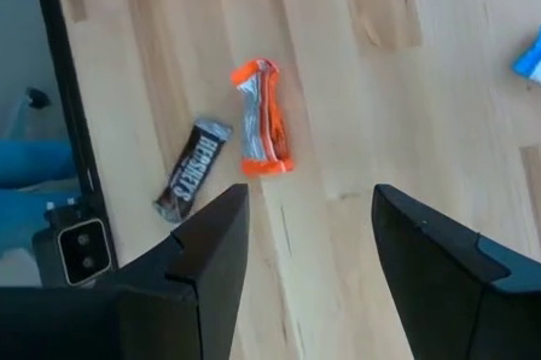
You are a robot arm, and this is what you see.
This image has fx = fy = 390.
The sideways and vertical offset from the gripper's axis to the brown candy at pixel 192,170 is 8.0 centimeters left and 7.0 centimeters down.
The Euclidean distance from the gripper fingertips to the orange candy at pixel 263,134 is 16.7 centimeters.
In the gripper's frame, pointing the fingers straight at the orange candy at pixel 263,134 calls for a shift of 2.5 centimeters left and 3.7 centimeters down.
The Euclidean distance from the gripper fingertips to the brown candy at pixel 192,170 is 20.4 centimeters.
